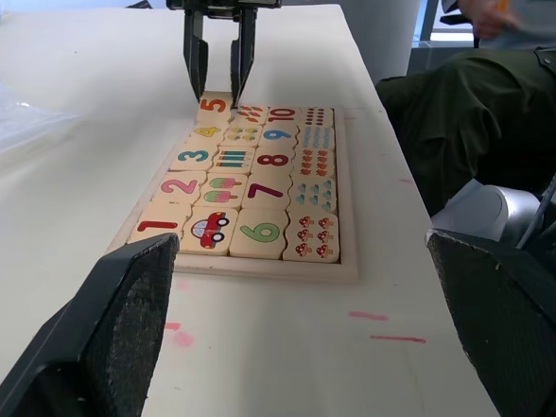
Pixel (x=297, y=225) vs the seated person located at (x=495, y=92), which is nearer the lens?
Pixel (x=297, y=225).
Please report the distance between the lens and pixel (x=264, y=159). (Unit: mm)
Approx. 255 millimetres.
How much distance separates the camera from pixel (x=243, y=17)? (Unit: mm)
Approx. 295 millimetres.
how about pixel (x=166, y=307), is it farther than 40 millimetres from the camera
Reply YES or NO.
YES.
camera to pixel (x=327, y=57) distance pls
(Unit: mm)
Approx. 449 millimetres.
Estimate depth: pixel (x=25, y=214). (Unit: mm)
Approx. 217 millimetres.
